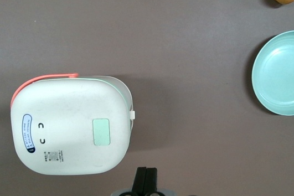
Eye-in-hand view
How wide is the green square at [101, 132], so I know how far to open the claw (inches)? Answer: My estimate is 1.0 inches.
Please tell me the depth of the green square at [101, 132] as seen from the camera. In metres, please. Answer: It's about 0.335 metres away.
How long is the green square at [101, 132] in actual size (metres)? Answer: around 0.044 metres
